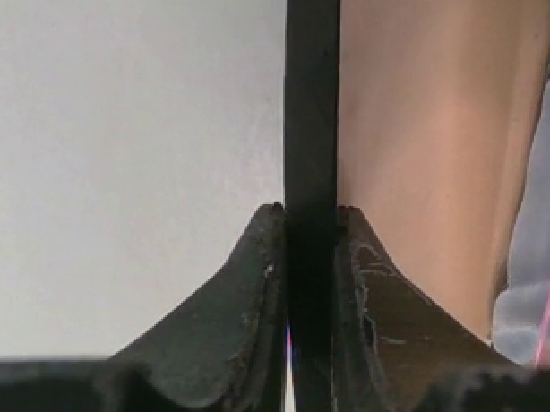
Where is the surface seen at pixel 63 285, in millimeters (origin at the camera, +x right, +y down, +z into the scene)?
(-67, 25, 253)

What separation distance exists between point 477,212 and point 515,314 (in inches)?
1.09

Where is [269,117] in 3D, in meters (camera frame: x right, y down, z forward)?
(-0.001, -0.024, 0.204)

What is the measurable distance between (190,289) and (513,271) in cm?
10.8

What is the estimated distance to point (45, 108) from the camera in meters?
0.217

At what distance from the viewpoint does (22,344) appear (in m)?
0.273

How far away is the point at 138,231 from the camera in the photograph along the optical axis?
235 millimetres

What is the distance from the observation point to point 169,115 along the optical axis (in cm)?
21.0

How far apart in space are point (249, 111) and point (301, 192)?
3.22 inches

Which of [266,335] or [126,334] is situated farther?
[126,334]

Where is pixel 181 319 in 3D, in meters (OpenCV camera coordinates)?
(-0.011, 0.013, 0.093)

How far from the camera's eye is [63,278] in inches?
9.89

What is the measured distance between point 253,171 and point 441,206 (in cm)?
6.8

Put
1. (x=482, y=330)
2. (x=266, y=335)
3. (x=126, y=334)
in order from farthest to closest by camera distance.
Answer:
(x=126, y=334) > (x=482, y=330) > (x=266, y=335)

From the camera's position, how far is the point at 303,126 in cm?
12.2

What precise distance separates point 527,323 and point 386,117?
6.3cm

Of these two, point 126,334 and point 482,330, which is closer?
point 482,330

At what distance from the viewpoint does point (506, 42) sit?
0.146 meters

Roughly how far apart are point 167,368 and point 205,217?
15.0 cm

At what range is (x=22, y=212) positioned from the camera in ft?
0.787

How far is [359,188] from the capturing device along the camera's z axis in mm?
148

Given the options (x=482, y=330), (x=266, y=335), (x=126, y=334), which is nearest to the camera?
(x=266, y=335)
